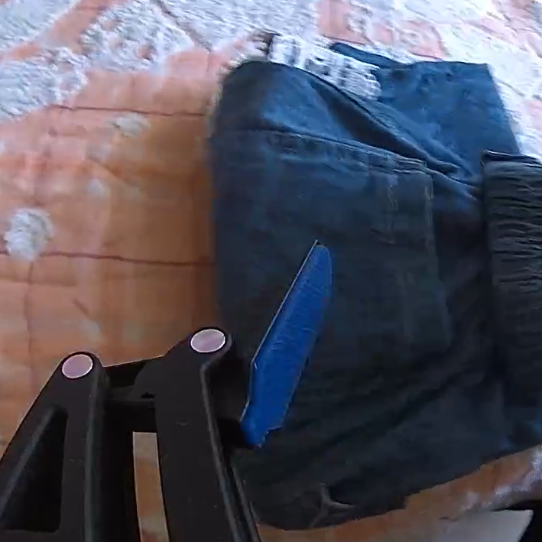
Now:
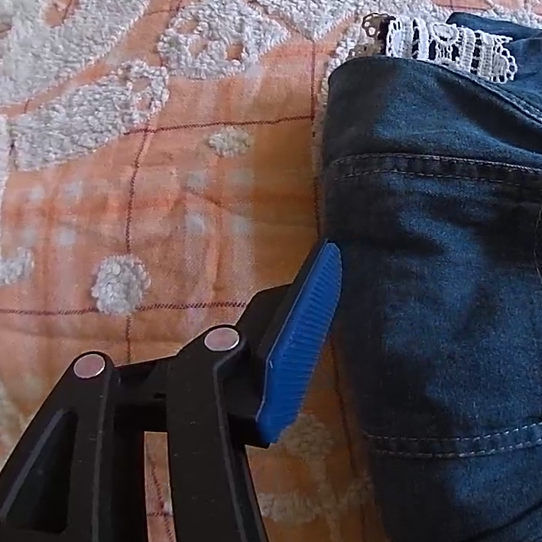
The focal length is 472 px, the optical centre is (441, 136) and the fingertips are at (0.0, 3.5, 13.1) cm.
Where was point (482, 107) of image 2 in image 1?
[345, 110]
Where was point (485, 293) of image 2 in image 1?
[334, 259]
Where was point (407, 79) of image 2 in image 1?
[287, 78]
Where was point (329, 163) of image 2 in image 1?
[214, 143]
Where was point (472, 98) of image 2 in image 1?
[337, 103]
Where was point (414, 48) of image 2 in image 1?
[292, 61]
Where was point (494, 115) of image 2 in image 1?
[354, 118]
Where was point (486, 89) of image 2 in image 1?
[349, 98]
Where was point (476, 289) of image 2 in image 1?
[331, 261]
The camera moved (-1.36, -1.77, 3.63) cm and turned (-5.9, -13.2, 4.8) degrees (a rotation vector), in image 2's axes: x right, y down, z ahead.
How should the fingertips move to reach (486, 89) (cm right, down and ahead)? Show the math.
In image 1: (349, 98)
Lens distortion: too large to triangulate
Depth by eye ≈ 17.4 cm
Right of the camera = (x − centre x) × depth ÷ focal length = (486 − 441) × 17.4 ÷ 472 = 1.7 cm
Down from the camera = (y − centre y) × depth ÷ focal length = (89 − 136) × 17.4 ÷ 472 = -1.7 cm
Offset = (right, down, depth) − fingertips = (1.7, -1.7, 17.4) − (0.0, 3.5, 13.1) = (1.7, -5.2, 4.3) cm
Is that point where the fingertips would close? no
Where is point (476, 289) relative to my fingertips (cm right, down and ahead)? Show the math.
In image 1: (331, 261)
Lens distortion: small
Without the rotation = (331, 261) rotated by (5.9, 13.2, -4.8) degrees = (451, 212)
Shift in y = 212 − 289 = -77 px
Pixels from centre = 212 − 136 = 76 px
Depth = (focal length × move down − pixels from centre × move ahead) ÷ shift = (472 × (-1.77) − 76 × 3.63) ÷ (-77) = (-835.44 − 275.88) ÷ (-77) = -1111.32 ÷ (-77) = 14.4 cm
Right of the camera ≈ 1.1 cm
Down from the camera ≈ 4.9 cm
Offset = (right, down, depth) − fingertips = (1.1, 4.9, 14.4) − (0.0, 3.5, 13.1) = (1.1, 1.4, 1.3) cm
Is that point where the fingertips would close? maybe
